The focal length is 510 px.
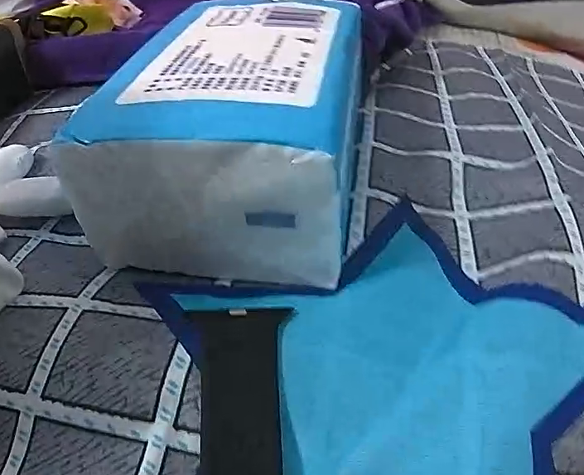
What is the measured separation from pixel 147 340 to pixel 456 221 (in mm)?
123

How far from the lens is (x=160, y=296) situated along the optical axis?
6.45 inches

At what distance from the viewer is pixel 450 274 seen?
170 mm

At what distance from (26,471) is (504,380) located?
0.14 metres

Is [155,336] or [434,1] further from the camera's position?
[434,1]

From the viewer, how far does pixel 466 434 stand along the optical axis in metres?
0.12

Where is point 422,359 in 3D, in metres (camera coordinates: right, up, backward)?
(0.038, -0.033, -0.140)

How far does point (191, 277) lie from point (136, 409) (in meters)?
0.05

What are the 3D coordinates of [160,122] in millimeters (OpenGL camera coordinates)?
(-37, 35, -145)

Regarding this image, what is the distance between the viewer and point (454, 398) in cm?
13.0

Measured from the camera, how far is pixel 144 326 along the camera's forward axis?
0.15m

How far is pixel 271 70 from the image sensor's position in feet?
0.55

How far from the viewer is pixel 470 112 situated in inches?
10.53

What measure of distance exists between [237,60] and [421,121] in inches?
4.66

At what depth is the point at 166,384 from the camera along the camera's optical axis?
13.7 centimetres

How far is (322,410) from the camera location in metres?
0.13

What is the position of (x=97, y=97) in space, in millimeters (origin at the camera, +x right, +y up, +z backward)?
(-64, 51, -163)

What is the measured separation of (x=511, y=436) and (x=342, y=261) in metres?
0.08

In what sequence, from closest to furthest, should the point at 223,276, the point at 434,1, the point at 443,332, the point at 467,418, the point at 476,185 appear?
the point at 467,418 → the point at 443,332 → the point at 223,276 → the point at 476,185 → the point at 434,1

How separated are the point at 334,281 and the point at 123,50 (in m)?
0.22

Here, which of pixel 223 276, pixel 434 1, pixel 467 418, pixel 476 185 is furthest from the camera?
pixel 434 1

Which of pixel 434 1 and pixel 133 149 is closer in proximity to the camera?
pixel 133 149

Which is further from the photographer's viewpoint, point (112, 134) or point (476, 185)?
point (476, 185)
